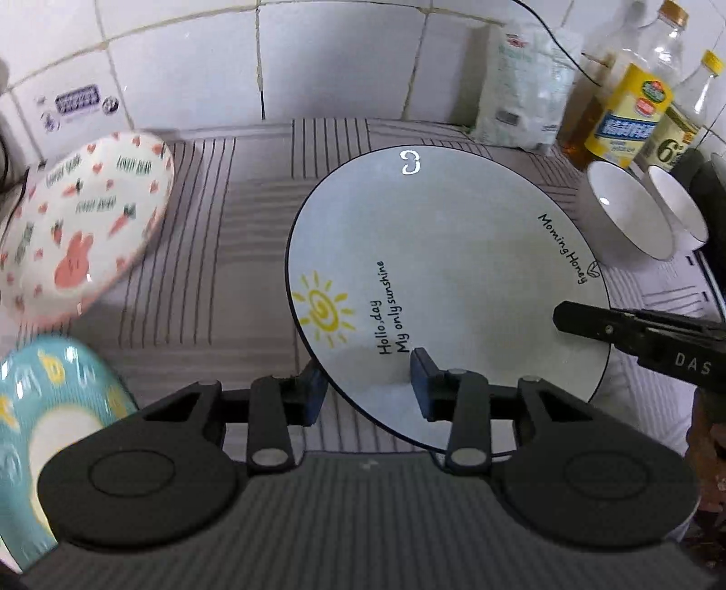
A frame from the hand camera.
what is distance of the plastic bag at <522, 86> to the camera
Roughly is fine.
0.24 m.
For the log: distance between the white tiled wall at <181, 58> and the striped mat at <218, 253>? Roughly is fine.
0.18 m.
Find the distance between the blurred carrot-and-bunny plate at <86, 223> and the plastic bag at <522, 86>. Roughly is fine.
0.40 m.
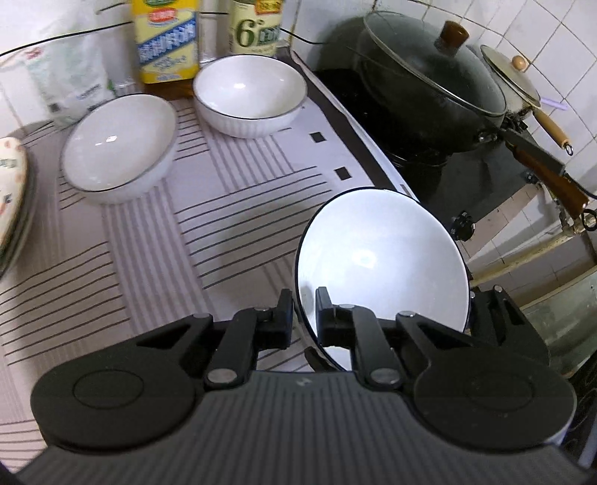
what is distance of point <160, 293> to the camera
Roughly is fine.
0.18 m.
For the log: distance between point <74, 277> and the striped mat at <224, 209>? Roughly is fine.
0.15 m.
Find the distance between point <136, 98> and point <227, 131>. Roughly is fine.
0.11 m.
